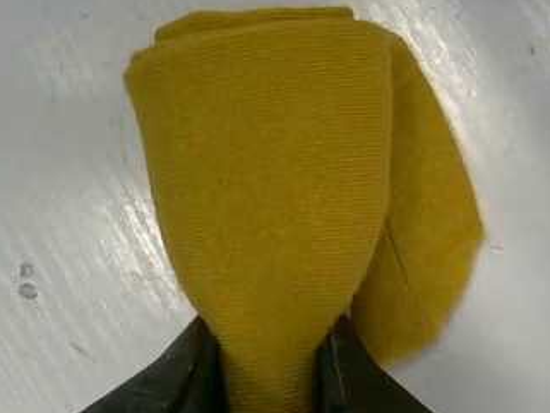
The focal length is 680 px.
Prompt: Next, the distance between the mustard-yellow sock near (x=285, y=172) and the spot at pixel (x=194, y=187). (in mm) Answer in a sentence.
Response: distance from the mustard-yellow sock near (x=285, y=172) to the spot at pixel (x=194, y=187) is roughly 16 mm

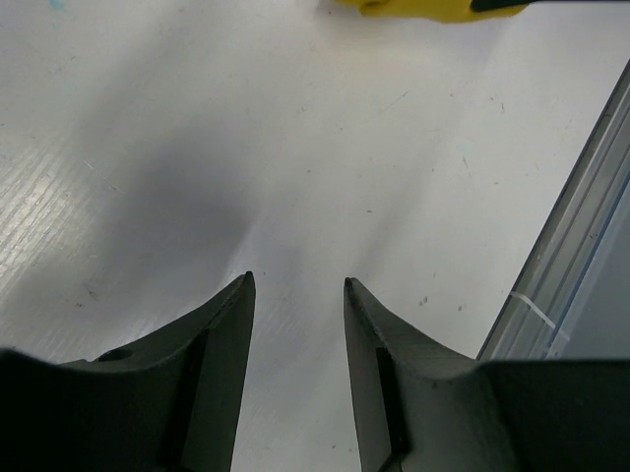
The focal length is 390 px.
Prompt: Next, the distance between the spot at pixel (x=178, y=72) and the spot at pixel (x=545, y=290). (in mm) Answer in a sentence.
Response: distance from the spot at pixel (x=178, y=72) to the spot at pixel (x=545, y=290) is roughly 351 mm

